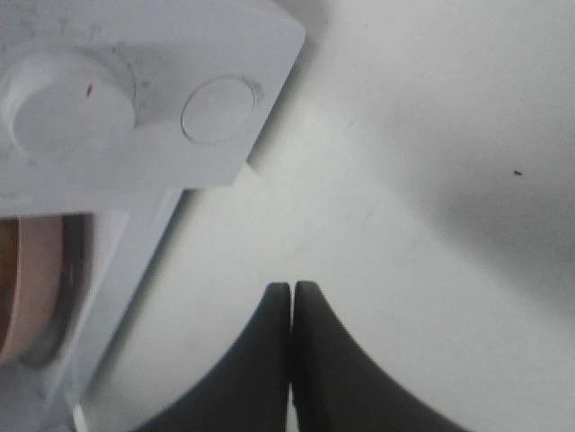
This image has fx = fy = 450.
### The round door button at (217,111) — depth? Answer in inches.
7.6 in

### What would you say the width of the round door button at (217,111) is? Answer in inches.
1.3 in

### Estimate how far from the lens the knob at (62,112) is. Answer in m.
0.136 m

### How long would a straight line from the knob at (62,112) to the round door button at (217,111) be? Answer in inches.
2.7 in

